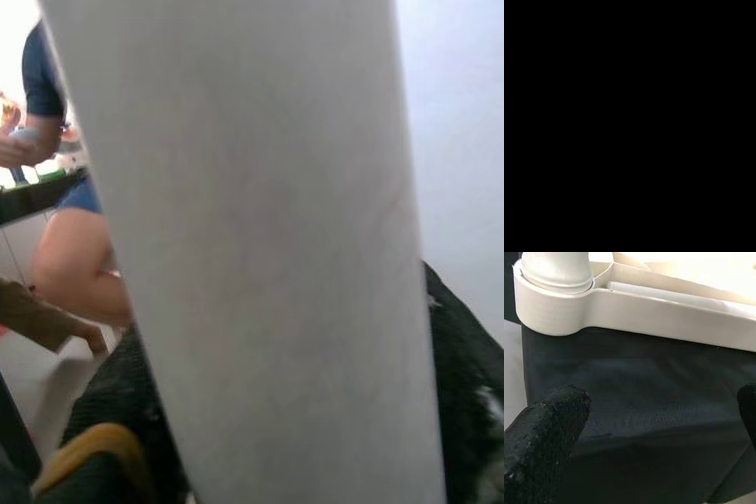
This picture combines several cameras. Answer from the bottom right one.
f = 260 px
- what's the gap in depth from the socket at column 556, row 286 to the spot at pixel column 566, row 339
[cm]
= 3.4
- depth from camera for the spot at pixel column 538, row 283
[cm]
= 20.3
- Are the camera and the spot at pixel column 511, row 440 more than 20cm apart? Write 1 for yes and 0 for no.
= 0
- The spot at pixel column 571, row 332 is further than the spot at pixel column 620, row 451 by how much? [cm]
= 4.5
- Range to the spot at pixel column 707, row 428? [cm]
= 21.3
